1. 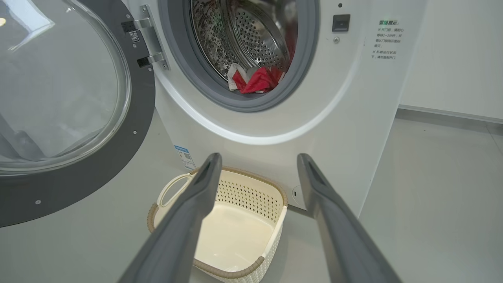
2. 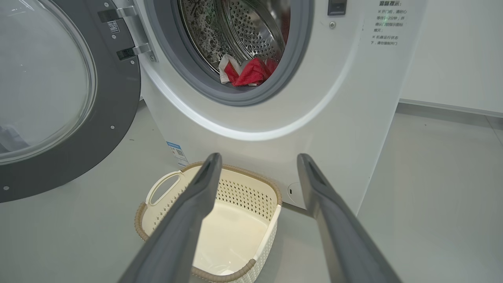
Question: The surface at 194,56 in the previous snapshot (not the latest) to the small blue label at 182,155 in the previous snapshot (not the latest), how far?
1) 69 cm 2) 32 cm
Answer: 2)

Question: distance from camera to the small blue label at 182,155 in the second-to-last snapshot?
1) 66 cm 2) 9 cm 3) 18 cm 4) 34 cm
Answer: 1)

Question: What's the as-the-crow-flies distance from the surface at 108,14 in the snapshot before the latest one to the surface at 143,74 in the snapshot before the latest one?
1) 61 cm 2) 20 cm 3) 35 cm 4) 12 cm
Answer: 4)

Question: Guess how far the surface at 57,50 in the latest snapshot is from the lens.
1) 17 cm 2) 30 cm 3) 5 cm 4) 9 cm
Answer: 2)

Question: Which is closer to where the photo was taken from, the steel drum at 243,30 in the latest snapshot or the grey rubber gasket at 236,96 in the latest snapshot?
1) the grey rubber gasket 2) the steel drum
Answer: 1)

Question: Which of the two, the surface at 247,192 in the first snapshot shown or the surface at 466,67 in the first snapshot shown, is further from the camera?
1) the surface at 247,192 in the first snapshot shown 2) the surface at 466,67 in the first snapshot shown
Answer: 2)

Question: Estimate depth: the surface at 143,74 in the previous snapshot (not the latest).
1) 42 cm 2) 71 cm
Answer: 1)

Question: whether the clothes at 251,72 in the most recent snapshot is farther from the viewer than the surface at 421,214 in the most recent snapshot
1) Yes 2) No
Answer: 2)

